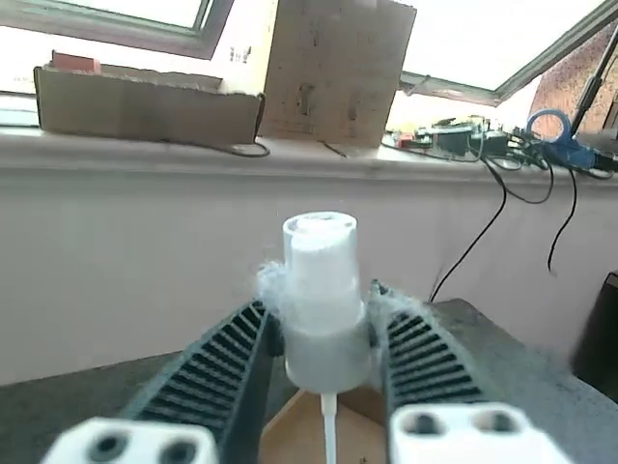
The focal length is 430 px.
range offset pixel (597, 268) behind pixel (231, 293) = 46.1 cm.
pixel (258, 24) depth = 51.6 cm.
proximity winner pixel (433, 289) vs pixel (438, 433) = Pixel (438, 433).
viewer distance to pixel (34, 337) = 43.5 cm.
